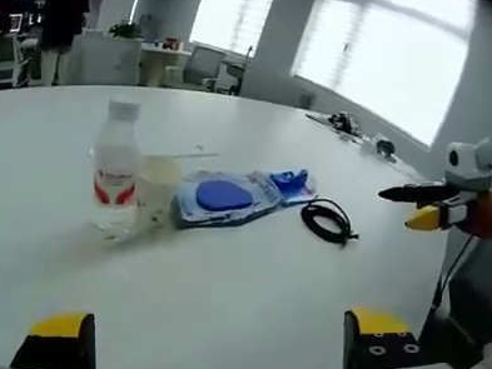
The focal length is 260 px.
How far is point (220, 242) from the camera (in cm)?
37.6
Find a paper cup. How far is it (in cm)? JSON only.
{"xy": [159, 174], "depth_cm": 33.2}
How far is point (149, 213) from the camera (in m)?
0.339
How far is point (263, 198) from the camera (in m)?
0.488
